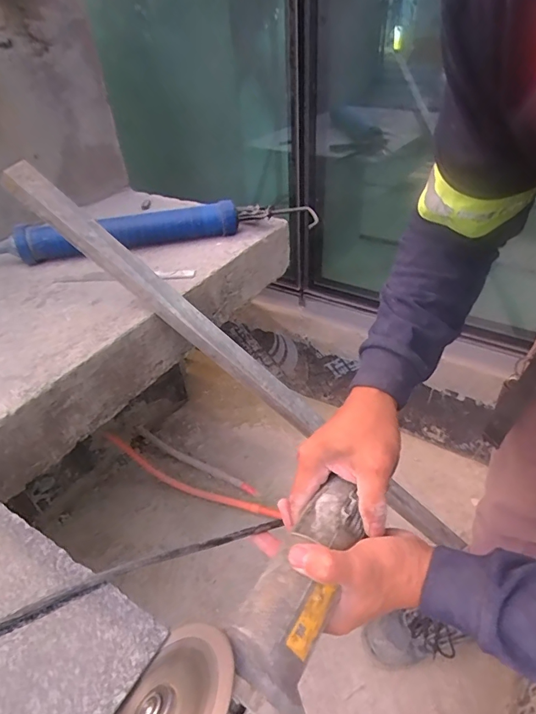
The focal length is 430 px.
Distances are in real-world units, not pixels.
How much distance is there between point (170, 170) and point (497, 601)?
1.317 metres

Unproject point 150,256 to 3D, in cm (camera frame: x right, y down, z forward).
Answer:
(-20.8, -17.6, 77.4)

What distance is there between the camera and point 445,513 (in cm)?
112.5

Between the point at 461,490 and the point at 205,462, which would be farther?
the point at 205,462

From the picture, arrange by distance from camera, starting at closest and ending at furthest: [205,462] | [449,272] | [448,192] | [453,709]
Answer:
[448,192] < [449,272] < [453,709] < [205,462]

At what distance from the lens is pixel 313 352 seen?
1364mm

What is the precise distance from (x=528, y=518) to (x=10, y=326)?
0.830m

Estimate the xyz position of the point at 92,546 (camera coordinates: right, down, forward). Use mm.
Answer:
(-482, 524, 1157)

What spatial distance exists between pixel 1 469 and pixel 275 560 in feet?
1.207

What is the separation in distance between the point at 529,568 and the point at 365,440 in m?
0.143

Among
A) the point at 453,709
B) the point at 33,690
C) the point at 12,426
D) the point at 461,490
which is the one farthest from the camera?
the point at 461,490

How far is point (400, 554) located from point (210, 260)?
0.580 meters

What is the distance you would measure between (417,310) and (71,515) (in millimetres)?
1205

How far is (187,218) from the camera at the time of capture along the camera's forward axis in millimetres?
784

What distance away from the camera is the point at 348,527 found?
1.075 feet

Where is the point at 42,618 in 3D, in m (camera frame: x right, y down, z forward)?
(-0.160, 0.185, 0.295)

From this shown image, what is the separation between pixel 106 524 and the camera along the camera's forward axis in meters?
1.211

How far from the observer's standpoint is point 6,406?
49.3 cm

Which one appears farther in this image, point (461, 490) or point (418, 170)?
point (418, 170)

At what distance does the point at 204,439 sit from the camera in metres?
1.393

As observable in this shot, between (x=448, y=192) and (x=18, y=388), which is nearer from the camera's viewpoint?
(x=448, y=192)

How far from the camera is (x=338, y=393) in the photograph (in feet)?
4.607

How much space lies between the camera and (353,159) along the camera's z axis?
4.012 feet
